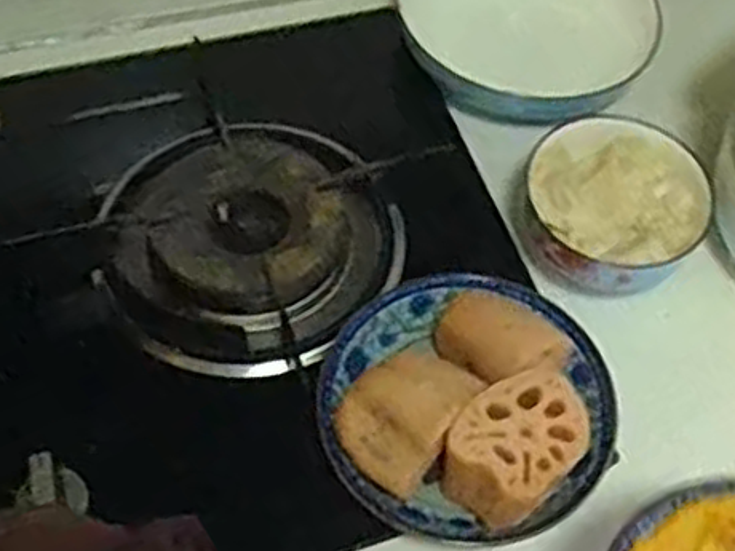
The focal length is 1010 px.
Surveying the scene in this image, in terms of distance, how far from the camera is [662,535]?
1.545 ft

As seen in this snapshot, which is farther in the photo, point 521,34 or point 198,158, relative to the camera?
point 521,34

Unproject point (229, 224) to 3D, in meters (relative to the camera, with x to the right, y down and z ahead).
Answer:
(-0.088, -0.033, 0.658)

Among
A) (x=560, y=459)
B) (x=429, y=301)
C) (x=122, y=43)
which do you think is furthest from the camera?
(x=122, y=43)

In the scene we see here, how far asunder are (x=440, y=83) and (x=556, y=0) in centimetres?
15.4

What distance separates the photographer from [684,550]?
1.551 ft

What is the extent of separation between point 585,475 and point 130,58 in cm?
46.3

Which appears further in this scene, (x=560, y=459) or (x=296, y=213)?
(x=296, y=213)

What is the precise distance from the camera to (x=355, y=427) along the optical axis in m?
0.557

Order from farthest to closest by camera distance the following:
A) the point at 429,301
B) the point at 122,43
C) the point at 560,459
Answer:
the point at 122,43 → the point at 429,301 → the point at 560,459

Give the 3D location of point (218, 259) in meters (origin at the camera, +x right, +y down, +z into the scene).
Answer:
(-0.093, -0.010, 0.642)

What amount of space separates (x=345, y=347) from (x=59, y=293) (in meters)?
0.192

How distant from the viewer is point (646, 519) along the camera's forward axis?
468mm

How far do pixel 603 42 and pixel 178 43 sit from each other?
0.347m

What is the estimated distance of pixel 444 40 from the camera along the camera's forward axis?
83.7 centimetres

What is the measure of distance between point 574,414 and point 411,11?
40.9 cm

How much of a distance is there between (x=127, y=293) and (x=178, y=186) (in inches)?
3.06

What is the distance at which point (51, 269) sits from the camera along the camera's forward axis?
654 mm

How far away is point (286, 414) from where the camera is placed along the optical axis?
2.456ft

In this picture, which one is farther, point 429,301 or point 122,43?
point 122,43

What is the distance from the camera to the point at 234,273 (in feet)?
2.062

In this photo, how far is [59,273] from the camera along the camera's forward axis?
2.156 ft

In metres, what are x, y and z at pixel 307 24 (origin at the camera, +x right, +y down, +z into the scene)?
(-0.047, -0.201, 0.817)
